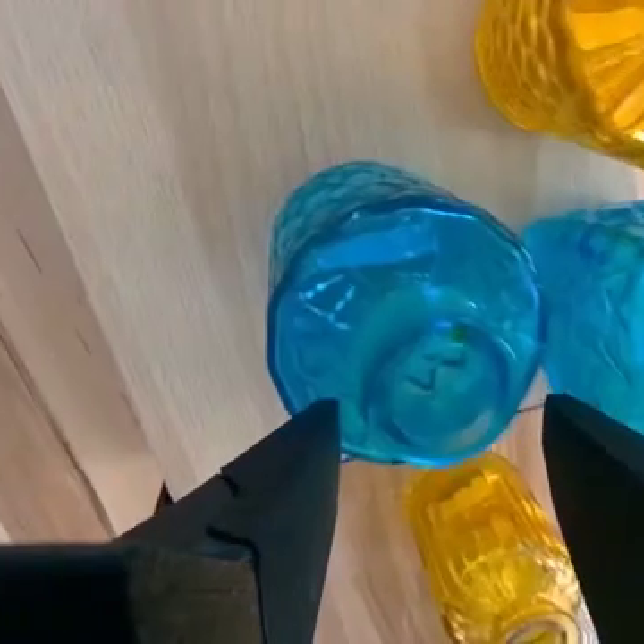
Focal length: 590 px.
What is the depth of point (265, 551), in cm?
6.2
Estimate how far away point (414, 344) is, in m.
0.112
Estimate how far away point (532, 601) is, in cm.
21.6
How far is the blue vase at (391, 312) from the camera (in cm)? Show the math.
Physical span ≈ 5.6 cm
Endpoints: (270, 303), (541, 325)
Span in the image = sqrt((541 - 270)^2 + (325 - 303)^2) = 272 px
Distance = focal length * physical span / span in the image = 590 * 5.6 / 272 = 12.1 cm
